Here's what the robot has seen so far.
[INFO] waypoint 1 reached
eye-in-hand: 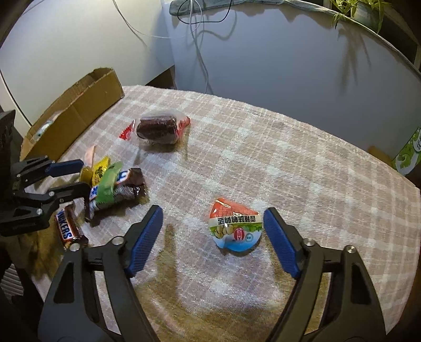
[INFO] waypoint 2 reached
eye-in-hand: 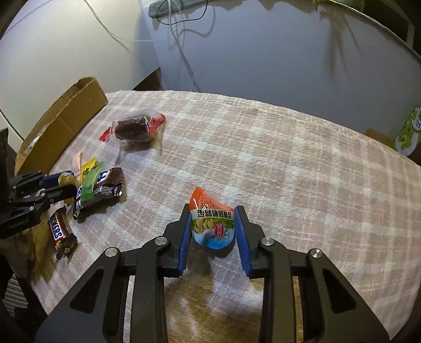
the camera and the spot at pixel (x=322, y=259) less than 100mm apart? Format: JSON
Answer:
{"estimate": true}
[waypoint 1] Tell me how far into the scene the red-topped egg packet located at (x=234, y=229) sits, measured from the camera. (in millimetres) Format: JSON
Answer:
{"estimate_mm": 110}
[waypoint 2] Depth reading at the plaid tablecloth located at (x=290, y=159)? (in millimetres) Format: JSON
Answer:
{"estimate_mm": 147}
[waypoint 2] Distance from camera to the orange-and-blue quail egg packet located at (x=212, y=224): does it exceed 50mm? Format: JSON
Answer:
{"estimate": true}
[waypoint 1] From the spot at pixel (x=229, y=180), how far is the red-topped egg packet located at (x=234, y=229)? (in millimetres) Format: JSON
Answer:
{"estimate_mm": 52}
